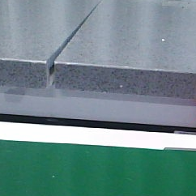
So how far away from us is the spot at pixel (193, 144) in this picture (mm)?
roughly 532 mm

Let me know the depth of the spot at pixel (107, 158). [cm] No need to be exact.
roughly 36 cm

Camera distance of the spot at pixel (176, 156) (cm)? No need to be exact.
roughly 36 cm

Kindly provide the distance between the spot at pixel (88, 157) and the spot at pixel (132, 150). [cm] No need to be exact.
roughly 4 cm

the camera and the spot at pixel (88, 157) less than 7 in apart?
no

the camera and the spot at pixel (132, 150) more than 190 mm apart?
yes

